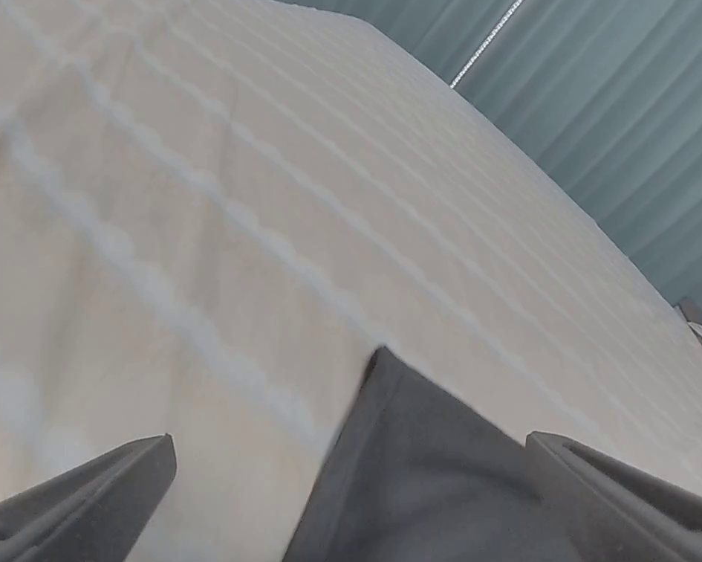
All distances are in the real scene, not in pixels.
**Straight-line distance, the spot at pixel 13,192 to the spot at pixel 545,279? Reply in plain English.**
~51.7 cm

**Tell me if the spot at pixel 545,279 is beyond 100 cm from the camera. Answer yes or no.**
No

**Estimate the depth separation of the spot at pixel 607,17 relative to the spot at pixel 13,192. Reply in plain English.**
Looks like 87.9 cm.

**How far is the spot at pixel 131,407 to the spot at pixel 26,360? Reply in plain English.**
It's about 4.5 cm.

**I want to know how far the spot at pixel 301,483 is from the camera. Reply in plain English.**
The spot at pixel 301,483 sits about 15.6 cm away.

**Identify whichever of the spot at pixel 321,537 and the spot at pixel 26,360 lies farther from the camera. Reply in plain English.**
It would be the spot at pixel 321,537.

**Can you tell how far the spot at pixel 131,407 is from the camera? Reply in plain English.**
About 13.5 cm from the camera.

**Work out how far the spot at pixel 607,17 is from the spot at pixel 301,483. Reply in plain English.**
Looks like 163.0 cm.

